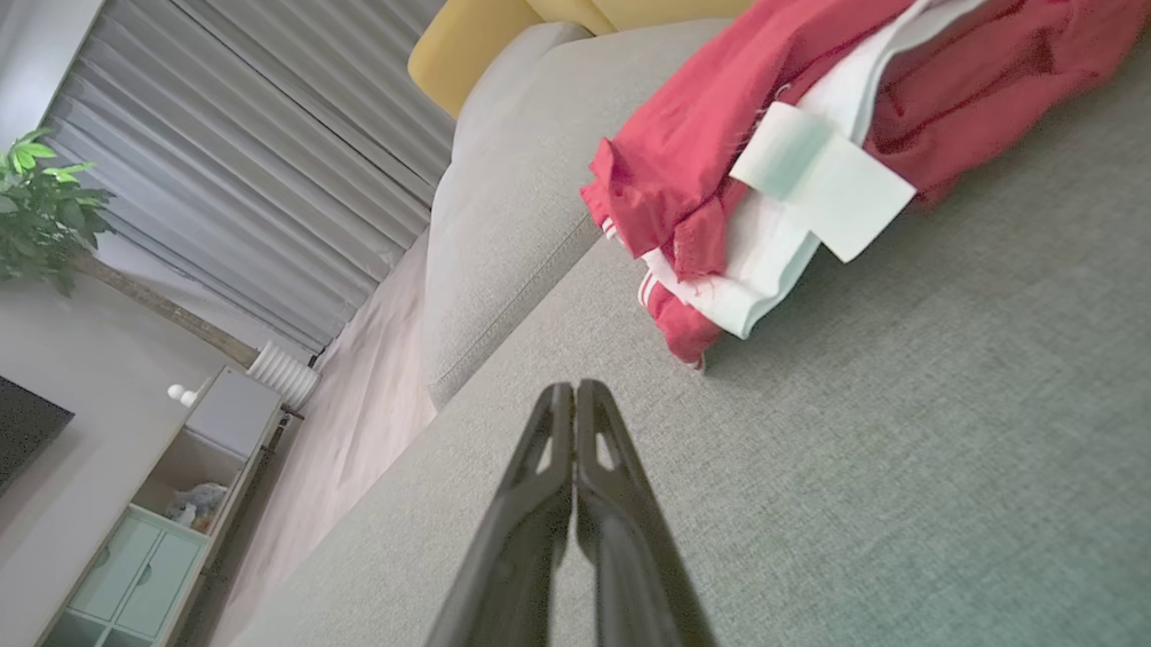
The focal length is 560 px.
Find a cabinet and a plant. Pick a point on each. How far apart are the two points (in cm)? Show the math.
Cabinet: at (169, 538), depth ≈ 209.7 cm
Plant: at (18, 206), depth ≈ 249.6 cm
Difference across the image ≈ 172.0 cm
Depth difference = 249.6 − 209.7 = 39.9 cm
Distance = √(difference across the image² + depth difference²) = √(172.0² + 39.9²) = 176.6 cm
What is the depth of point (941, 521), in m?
0.131
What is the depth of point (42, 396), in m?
2.462
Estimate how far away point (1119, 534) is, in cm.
10.7
